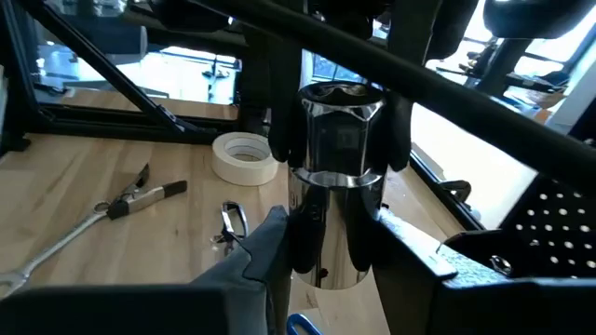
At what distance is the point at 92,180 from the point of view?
1.415ft

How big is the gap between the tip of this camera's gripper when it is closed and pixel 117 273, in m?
0.319

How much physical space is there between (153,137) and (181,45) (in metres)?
0.393

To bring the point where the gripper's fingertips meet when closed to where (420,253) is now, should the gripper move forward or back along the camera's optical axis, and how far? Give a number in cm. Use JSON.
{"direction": "back", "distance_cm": 3.9}

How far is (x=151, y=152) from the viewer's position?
20.40 inches

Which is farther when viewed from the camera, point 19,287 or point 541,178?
point 541,178

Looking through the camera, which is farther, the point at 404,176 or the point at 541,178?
the point at 404,176

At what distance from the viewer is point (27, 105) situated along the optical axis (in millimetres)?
461

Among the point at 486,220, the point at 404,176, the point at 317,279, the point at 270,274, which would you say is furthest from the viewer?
the point at 404,176

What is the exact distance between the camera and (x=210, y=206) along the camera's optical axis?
445 millimetres

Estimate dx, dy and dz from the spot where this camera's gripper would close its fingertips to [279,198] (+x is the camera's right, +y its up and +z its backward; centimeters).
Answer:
(-5.0, -2.9, -38.6)

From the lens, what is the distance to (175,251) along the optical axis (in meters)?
0.366

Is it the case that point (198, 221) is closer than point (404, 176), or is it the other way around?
point (198, 221)

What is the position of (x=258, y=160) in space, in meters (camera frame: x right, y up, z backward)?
(-0.082, 0.017, -0.548)

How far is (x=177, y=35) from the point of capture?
796 mm

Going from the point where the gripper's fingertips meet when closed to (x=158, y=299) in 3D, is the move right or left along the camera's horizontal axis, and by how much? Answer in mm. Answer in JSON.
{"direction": "left", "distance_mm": 27}

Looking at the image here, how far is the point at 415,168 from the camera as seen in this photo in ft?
2.238

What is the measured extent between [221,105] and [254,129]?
0.180 metres

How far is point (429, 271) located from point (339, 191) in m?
0.029

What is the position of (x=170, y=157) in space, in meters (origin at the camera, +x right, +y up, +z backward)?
(-0.229, 0.021, -0.518)

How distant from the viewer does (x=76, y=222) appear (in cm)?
36.8

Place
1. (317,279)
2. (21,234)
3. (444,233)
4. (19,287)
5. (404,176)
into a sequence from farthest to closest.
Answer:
(404,176), (444,233), (21,234), (19,287), (317,279)

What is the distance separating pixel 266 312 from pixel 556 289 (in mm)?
50

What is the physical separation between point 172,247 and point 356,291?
235mm

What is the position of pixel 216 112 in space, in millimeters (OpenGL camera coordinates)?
(-197, 130, -679)

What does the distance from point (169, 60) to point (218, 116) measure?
2305mm

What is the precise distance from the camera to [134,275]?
1.079ft
